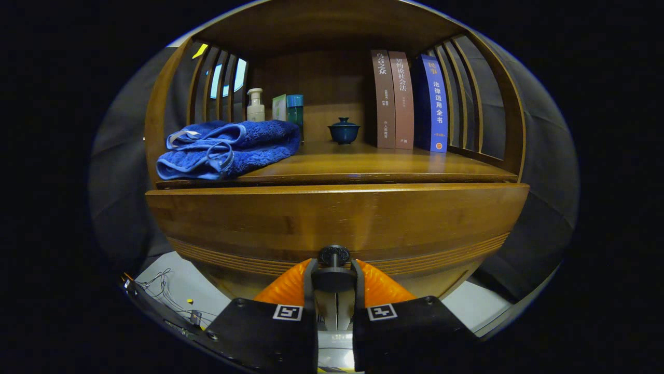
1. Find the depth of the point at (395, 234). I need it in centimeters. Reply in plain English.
Relative to the camera, the point at (395, 234) sits at a depth of 13.0 centimeters.
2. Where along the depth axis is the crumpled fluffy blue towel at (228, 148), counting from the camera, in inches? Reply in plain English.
Measured from the camera, the crumpled fluffy blue towel at (228, 148) is 5.0 inches away.
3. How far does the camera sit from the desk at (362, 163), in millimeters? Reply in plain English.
The desk at (362, 163) has a depth from the camera of 176 millimeters.
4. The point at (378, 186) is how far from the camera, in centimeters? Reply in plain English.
In this image, the depth of the point at (378, 186) is roughly 12.1 centimeters.
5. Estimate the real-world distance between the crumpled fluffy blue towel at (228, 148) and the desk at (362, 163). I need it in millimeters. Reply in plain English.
Between the crumpled fluffy blue towel at (228, 148) and the desk at (362, 163), the distance is 135 millimeters.
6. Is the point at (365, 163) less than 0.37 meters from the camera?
yes
